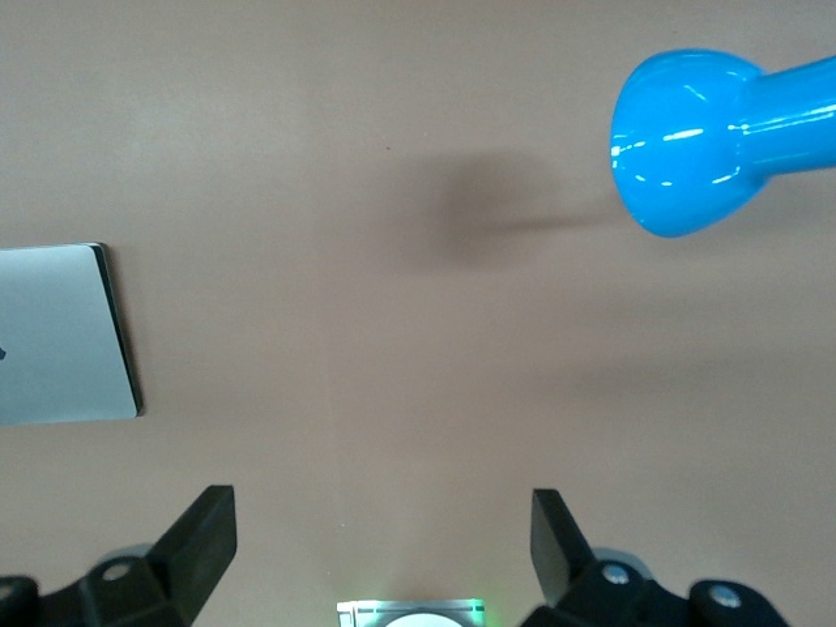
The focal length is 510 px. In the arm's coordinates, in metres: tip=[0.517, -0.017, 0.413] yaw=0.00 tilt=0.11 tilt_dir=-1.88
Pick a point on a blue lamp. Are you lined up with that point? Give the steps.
Blue lamp: pixel (707, 124)
Where the gripper would land: (419, 287)
Gap right in the image ~ 0.172 m
Gap up in the image ~ 0.136 m
Image right, in the arm's axes = (cos(yaw), sin(yaw)) = (cos(0.00), sin(0.00)) = (1.000, 0.000)
Image up, in the arm's axes = (-sin(yaw), cos(yaw)) = (0.000, 1.000)
Move = gap right * image right + gap up * image up = 0.172 * (1.000, 0.000) + 0.136 * (0.000, 1.000) = (0.172, 0.136) m
Goal = tip + move = (0.517, -0.017) + (0.172, 0.136) = (0.689, 0.119) m
Distance to move = sqrt(0.172**2 + 0.136**2) = 0.219 m
Lined up (within 0.02 m)? 0.219 >= 0.02, so no
